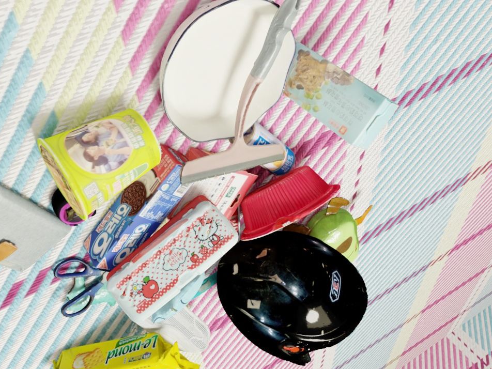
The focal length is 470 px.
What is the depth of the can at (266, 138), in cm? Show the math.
Opposite edges: (245, 131), (290, 170)
True size ≈ 9.6 cm
Apparent size = √((290 − 245)² + (170 − 131)²) = 60 px
Depth = focal length × true size / apparent size = 470 × 9.6 / 60 = 75.2 cm
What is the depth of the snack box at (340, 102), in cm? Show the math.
Opposite edges: (289, 70), (382, 129)
True size ≈ 15.7 cm
Apparent size = √((382 − 289)² + (129 − 70)²) = 110 px
Depth = focal length × true size / apparent size = 470 × 15.7 / 110 = 67.1 cm
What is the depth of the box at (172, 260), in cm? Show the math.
Opposite edges: (119, 305), (223, 214)
True size ≈ 20.6 cm
Apparent size = √((223 − 119)² + (305 − 214)²) = 138 px
Depth = focal length × true size / apparent size = 470 × 20.6 / 138 = 70.2 cm
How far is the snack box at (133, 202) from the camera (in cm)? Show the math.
Opposite edges: (183, 154), (94, 266)
True size ≈ 21.4 cm
Apparent size = √((183 − 94)² + (266 − 154)²) = 143 px
Depth = focal length × true size / apparent size = 470 × 21.4 / 143 = 70.3 cm
